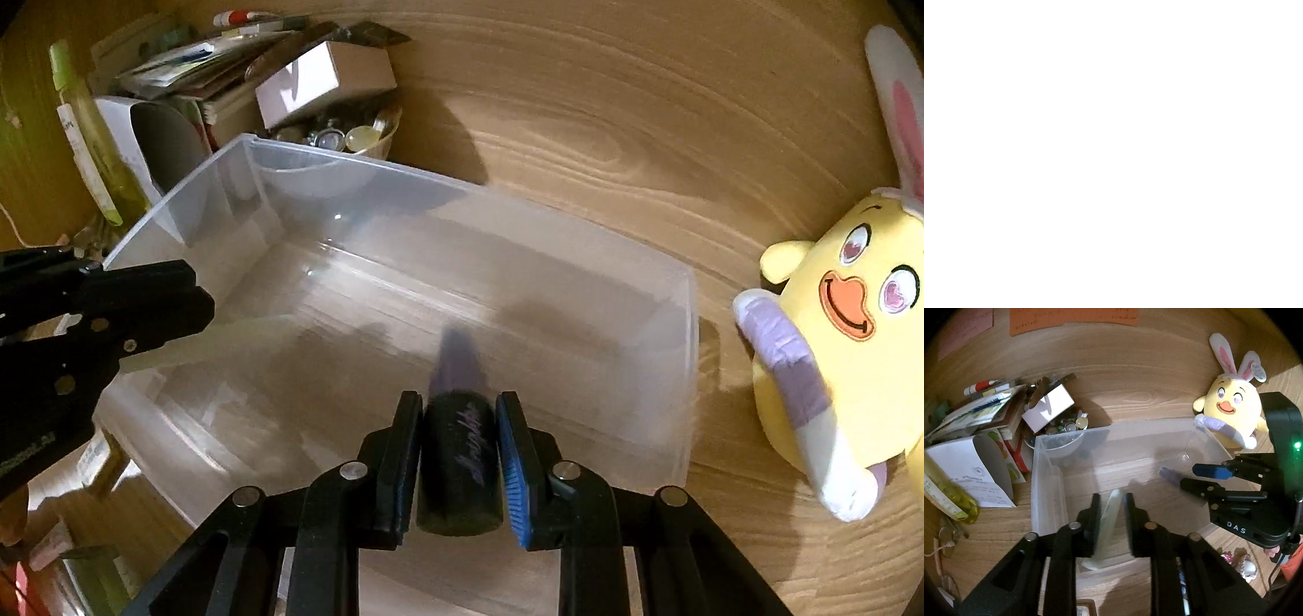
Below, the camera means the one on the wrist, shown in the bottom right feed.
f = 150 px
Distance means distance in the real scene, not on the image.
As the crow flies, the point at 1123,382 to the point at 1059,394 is 135 millimeters.
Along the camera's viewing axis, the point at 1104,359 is 207 millimeters out.
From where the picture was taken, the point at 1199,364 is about 240 millimeters away.
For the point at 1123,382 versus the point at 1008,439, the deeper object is the point at 1123,382.
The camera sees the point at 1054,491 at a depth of 180 millimeters.
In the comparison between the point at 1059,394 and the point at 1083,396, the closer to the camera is the point at 1059,394.
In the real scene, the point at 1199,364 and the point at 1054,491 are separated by 391 millimeters, point to point.
